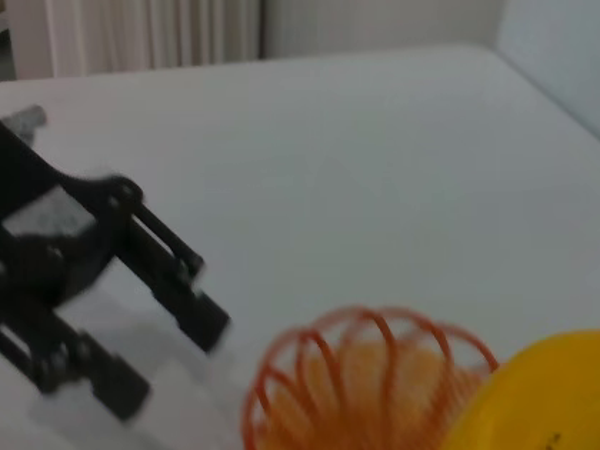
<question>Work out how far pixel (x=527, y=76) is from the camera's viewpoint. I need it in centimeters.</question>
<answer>69.6</answer>
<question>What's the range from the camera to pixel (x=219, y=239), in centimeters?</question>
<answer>49.2</answer>
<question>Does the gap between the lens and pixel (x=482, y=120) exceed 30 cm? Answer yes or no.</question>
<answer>Yes</answer>
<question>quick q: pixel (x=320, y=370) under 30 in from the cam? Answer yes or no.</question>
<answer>Yes</answer>
